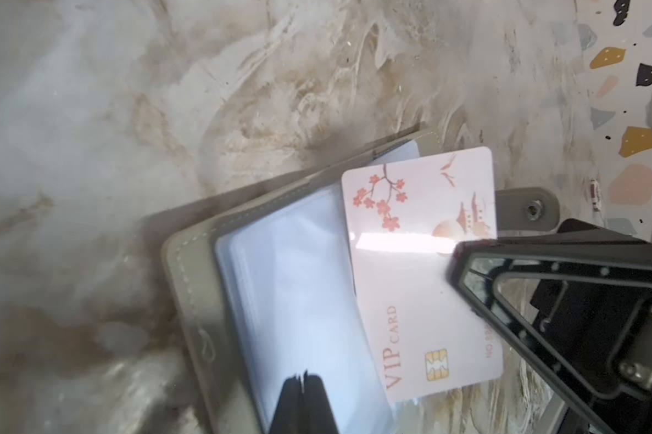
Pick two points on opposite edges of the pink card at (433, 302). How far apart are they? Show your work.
Real size ≈ 8.4 cm
Edges: (414, 160), (445, 390)
Size in pixels = √((445 - 414)² + (390 - 160)²) = 232 px
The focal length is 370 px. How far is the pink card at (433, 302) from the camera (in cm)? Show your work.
Distance = focal length × real size / size in pixels = 370 × 8.4 / 232 = 13.4 cm
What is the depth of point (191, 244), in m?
0.102
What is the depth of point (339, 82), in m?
0.158
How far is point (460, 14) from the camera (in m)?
0.249
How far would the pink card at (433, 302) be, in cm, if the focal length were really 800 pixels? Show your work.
Distance = focal length × real size / size in pixels = 800 × 8.4 / 232 = 29.0 cm
